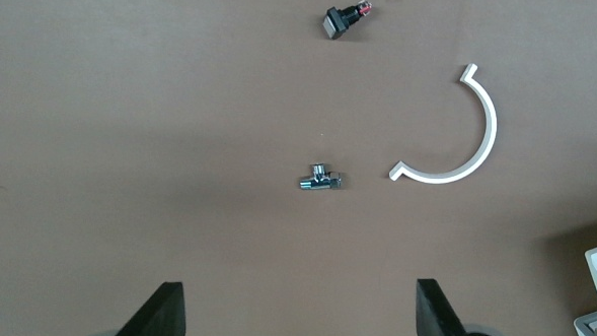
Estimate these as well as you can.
[request] How far in the gripper's pointing direction does the small metal fitting seen at (323, 179) lie beyond the fingertips?
A: 21 centimetres B: 41 centimetres C: 11 centimetres D: 79 centimetres
[reply] B: 41 centimetres
